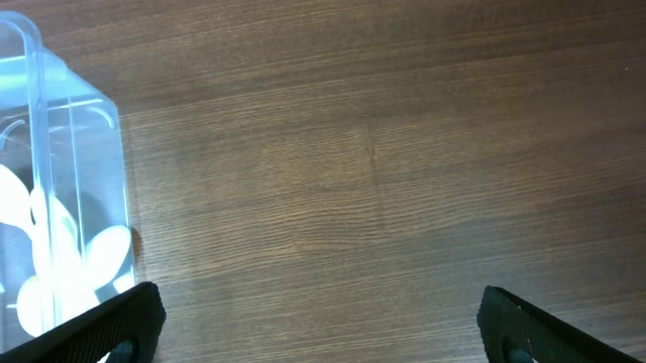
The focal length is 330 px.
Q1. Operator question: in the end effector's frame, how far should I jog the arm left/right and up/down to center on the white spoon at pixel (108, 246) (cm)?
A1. left by 16.6, then down by 8.1

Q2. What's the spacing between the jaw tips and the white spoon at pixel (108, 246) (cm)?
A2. 23.0

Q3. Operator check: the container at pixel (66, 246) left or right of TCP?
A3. left

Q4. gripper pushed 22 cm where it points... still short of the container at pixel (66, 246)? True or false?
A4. false

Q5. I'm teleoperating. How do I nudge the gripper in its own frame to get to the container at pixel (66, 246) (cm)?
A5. left by 19.1, then down by 7.5, then forward by 12.7

